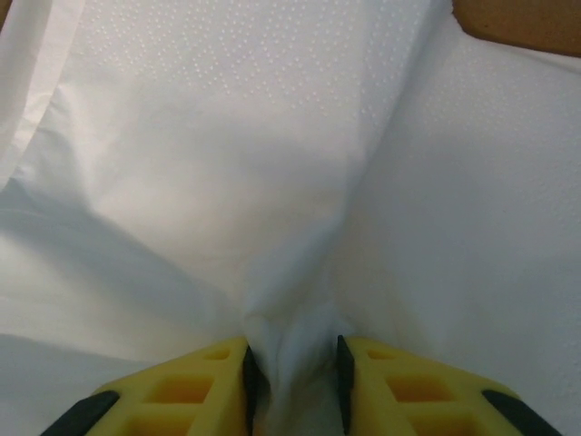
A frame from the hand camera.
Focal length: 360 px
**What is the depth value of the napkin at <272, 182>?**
8.1 centimeters.

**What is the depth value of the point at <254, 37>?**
8.2 centimeters.

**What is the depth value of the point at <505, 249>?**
8.2 centimeters.

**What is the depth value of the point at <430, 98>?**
8.6 centimeters.

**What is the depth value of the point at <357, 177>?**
8.2 centimeters.

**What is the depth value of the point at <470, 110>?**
8.6 centimeters.

